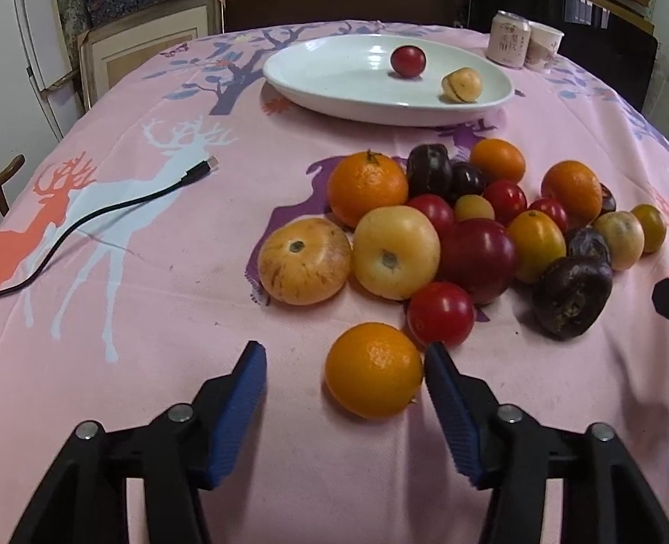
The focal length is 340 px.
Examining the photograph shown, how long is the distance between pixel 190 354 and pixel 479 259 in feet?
0.457

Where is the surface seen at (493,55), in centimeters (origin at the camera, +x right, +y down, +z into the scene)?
(25.3, -34.6, 40.9)

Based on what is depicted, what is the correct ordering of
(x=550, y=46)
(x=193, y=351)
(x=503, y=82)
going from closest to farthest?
(x=193, y=351), (x=503, y=82), (x=550, y=46)

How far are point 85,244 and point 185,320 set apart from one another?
0.112 metres

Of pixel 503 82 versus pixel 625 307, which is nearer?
pixel 625 307

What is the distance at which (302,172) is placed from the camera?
0.737ft

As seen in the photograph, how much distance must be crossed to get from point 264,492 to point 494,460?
0.298ft

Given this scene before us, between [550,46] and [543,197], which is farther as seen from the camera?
[550,46]

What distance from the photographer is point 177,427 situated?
68 millimetres

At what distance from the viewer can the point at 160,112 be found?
0.296m

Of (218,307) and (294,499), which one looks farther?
(218,307)

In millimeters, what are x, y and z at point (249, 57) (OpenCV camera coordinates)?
(-123, -302, 394)

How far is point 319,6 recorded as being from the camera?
0.885 m

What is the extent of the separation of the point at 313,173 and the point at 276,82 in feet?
0.331

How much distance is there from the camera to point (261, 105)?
0.293 metres

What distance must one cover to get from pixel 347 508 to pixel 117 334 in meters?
0.138

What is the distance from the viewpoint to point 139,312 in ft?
0.511

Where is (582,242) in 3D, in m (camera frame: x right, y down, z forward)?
(0.139, -0.016, 0.149)

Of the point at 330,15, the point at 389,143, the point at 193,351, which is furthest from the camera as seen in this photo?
the point at 330,15

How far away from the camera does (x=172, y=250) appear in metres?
0.182

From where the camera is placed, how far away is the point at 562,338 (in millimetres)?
143

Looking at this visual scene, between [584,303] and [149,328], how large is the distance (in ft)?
0.706

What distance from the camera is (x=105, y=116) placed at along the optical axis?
0.993 feet
